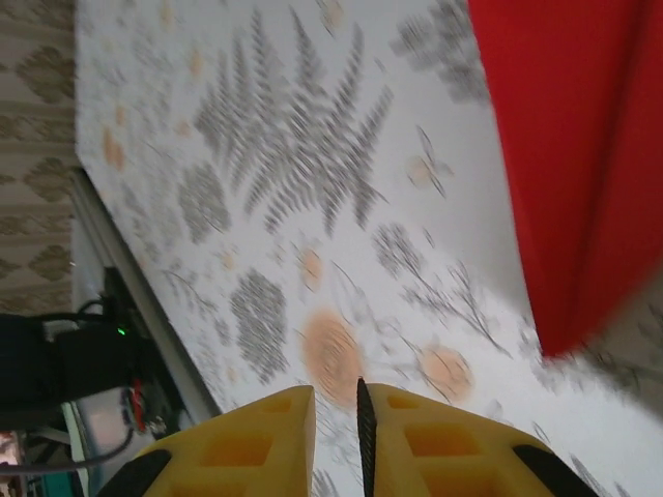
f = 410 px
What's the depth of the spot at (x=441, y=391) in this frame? 13.4 cm.
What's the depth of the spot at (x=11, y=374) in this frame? 29.5 cm.
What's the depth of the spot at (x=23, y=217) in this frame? 56.5 cm.
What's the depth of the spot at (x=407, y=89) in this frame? 13.2 cm.
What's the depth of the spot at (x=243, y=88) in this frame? 20.6 cm.
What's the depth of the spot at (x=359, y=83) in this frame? 14.7 cm.
